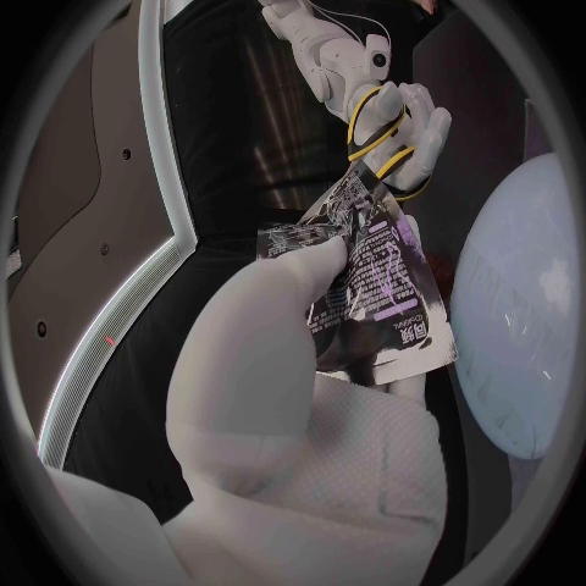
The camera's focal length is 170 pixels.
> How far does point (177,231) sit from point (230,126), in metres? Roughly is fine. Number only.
0.82
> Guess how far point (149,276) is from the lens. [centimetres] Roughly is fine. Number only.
110
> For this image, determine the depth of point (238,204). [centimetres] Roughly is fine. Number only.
123
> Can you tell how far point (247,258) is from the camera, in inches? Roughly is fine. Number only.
48
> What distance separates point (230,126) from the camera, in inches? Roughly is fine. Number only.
35
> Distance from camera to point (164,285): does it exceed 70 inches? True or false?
False.
